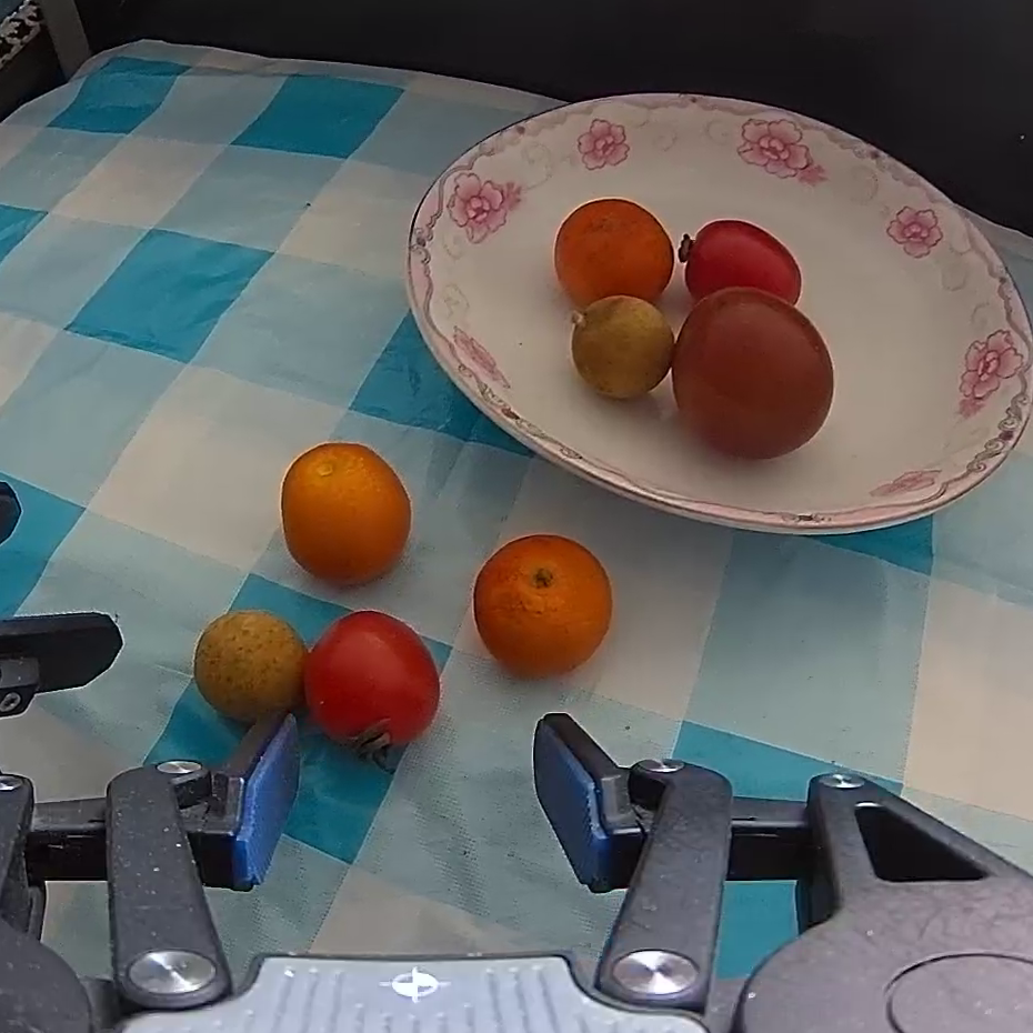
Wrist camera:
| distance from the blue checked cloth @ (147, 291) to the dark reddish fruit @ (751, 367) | 20 centimeters. |
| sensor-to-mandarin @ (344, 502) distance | 18 centimeters. |
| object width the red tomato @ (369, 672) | 3 centimeters. |
